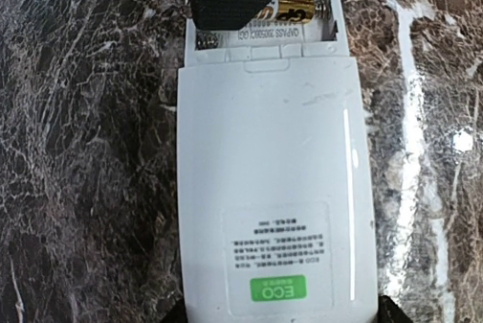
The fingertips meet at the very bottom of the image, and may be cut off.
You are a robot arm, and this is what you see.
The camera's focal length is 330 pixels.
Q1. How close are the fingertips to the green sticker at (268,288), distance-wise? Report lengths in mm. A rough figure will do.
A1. 19 mm.

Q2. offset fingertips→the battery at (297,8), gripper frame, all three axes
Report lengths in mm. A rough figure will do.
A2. Right 4 mm / up 85 mm / forward 46 mm.

